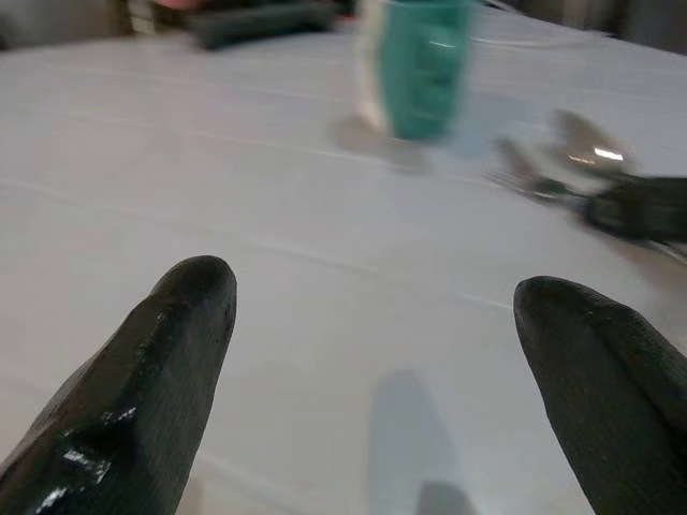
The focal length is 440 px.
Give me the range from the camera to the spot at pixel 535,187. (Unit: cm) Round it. 27 cm
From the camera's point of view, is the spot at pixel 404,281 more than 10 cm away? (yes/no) yes
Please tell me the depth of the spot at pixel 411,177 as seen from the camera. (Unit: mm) 286 mm
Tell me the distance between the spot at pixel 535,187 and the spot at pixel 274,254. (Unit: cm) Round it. 16 cm
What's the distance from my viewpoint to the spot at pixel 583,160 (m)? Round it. 0.29 m
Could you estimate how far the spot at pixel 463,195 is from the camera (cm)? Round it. 27 cm
